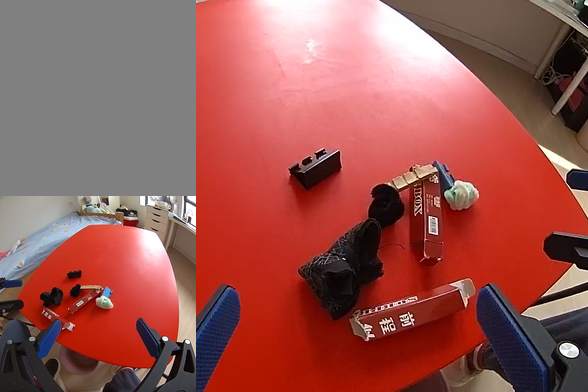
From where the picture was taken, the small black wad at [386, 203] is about 22.7 centimetres away.
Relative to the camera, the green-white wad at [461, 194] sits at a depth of 25.3 centimetres.
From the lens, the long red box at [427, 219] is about 23.3 centimetres away.
